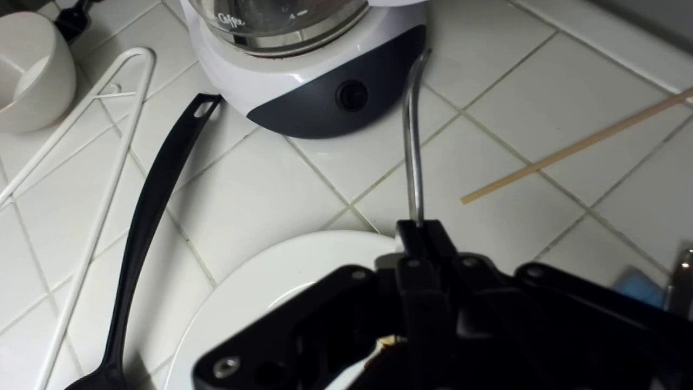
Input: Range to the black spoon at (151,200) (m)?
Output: 0.289 metres.
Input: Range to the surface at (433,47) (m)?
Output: 0.329 metres.
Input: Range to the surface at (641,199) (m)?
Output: 0.249 metres.
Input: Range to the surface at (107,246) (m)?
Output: 0.322 metres.
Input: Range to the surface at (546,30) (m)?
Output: 0.312 metres.
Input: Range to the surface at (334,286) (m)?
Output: 0.114 metres.
